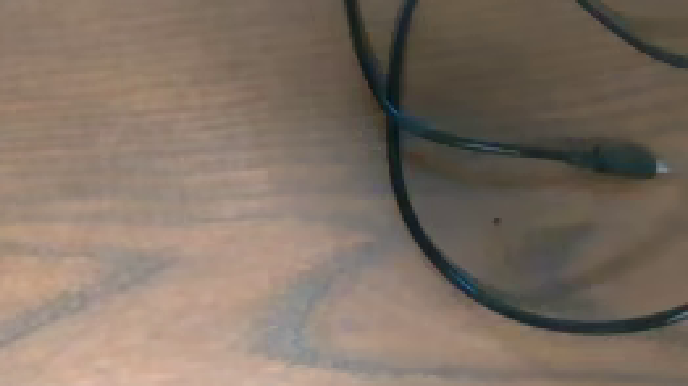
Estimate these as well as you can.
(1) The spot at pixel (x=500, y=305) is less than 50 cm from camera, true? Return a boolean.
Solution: True
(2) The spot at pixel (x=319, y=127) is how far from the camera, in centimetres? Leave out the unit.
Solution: 33.6
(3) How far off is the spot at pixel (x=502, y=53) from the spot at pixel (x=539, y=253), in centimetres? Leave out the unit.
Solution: 8.0
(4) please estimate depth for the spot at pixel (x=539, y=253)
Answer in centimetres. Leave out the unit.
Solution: 32.4
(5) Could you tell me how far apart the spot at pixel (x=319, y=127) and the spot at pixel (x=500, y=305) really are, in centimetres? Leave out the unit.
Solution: 9.6
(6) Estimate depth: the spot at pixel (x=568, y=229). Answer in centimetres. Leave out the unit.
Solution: 32.6
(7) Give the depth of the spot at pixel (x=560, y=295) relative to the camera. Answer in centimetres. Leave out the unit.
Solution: 32.0
